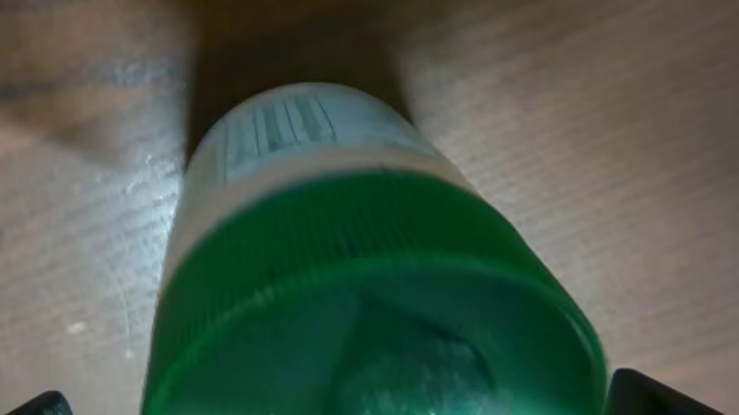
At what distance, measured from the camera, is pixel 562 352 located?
7.7cm

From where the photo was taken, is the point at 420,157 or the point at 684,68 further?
the point at 684,68

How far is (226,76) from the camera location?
12.6 centimetres

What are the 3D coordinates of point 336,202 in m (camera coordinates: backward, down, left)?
(-0.076, -0.001, 0.005)

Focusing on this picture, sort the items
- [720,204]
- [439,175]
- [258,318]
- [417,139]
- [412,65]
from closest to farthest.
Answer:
[258,318], [439,175], [417,139], [412,65], [720,204]

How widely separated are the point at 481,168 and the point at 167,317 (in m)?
0.103

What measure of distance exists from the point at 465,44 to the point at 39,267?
0.419 ft

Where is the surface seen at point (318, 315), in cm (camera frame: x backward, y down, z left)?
(-6.6, 1.4, 0.7)

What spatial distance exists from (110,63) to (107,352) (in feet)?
0.285

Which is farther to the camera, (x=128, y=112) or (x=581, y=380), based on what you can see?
(x=128, y=112)

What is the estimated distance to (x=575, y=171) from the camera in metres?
0.160

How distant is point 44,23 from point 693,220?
0.635 ft

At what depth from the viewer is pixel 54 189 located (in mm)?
128

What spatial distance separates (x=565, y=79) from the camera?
0.146 metres

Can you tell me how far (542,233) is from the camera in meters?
0.167

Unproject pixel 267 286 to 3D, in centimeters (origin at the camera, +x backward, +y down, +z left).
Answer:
(-6.4, 1.0, 1.3)

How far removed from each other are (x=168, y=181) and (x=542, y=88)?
10.3cm

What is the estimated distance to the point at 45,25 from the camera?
0.113 m

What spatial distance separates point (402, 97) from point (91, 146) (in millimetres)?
80

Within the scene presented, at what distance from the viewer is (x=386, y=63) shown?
0.134 meters

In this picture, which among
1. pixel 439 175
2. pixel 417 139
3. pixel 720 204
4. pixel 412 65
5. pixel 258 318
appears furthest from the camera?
pixel 720 204

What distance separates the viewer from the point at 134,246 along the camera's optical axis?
139 mm

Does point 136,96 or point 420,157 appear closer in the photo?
point 420,157
